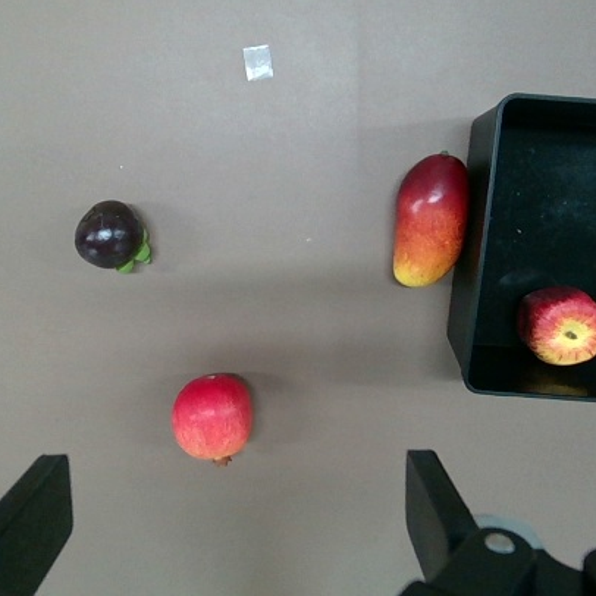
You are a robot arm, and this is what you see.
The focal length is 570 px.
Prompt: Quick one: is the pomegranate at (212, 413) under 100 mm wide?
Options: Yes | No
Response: Yes

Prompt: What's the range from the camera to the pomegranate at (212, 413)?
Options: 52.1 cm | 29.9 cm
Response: 52.1 cm

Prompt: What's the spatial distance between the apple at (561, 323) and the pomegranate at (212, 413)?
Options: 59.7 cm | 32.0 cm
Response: 32.0 cm

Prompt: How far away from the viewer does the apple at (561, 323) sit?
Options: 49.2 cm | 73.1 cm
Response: 49.2 cm

